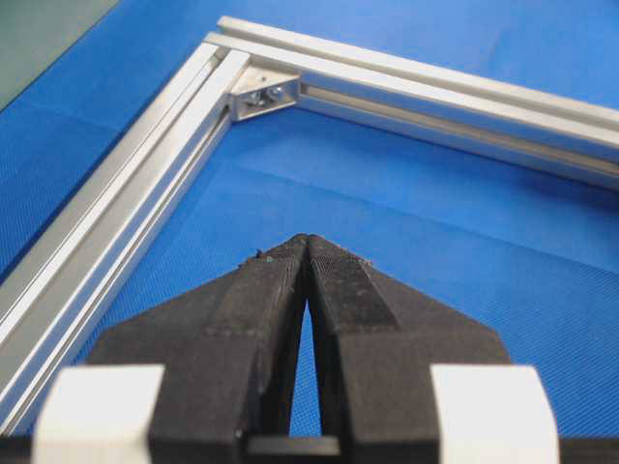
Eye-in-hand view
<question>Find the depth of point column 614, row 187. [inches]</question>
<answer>12.4 in</answer>
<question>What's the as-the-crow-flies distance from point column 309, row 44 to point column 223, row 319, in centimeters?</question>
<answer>28.1 cm</answer>
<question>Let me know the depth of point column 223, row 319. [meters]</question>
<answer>0.082 m</answer>
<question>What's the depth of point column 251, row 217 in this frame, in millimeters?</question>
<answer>294 mm</answer>
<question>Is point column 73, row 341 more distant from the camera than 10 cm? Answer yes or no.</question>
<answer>Yes</answer>
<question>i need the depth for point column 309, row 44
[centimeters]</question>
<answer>33.9 cm</answer>
